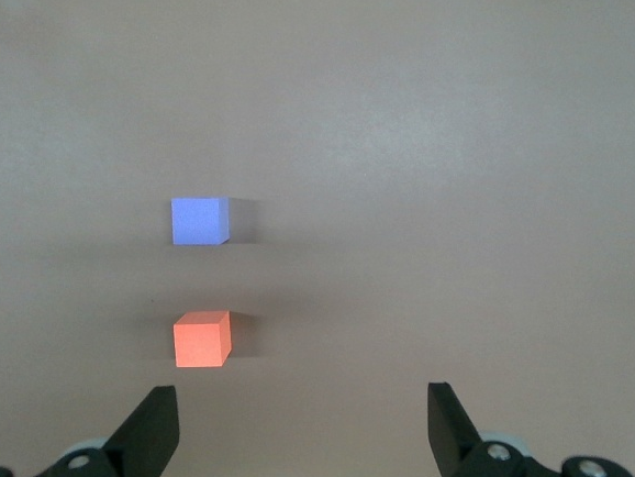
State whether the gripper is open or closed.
The gripper is open.
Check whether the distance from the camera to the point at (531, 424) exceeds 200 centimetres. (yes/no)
no
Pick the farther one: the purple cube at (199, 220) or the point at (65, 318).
the point at (65, 318)
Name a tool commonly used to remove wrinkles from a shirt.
A clothes iron
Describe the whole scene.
Two cubes, one blue and one orange, rest on a plain grey surface, each casting a soft shadow. Two dark gripper fingers reach in from the bottom corners of the view. The rest of the surface is empty.
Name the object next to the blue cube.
An orange cube
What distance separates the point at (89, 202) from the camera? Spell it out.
sixty-one centimetres
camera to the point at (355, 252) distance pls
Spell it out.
sixty-one centimetres
